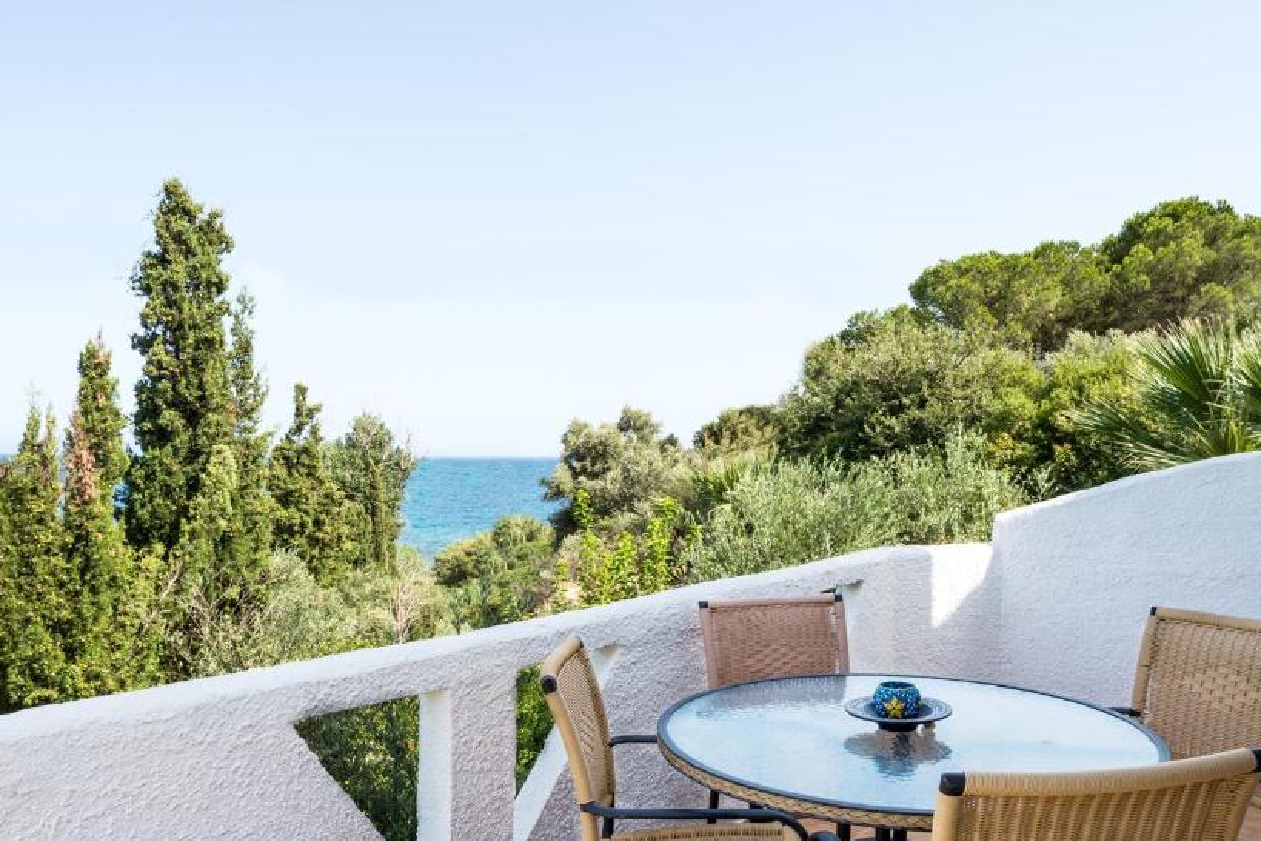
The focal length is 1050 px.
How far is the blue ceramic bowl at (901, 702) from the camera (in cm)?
228.1
